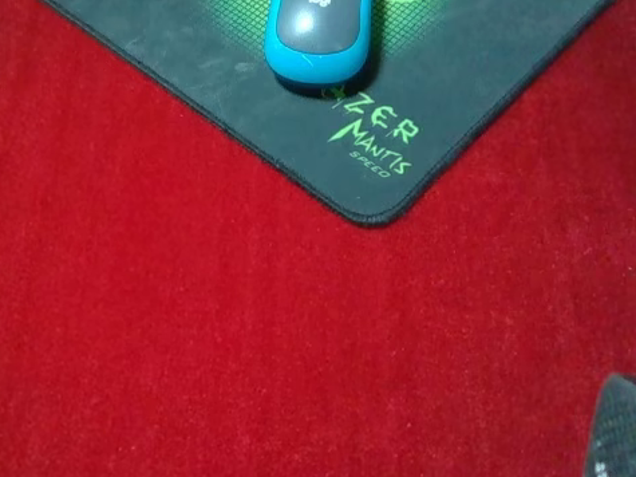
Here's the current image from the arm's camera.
Report the horizontal and vertical correction that brings the gripper in line with the mouse located at (320, 16).
5.1 cm right, 2.2 cm up
What's the camera's distance to the mouse located at (320, 16)?
around 41.7 cm
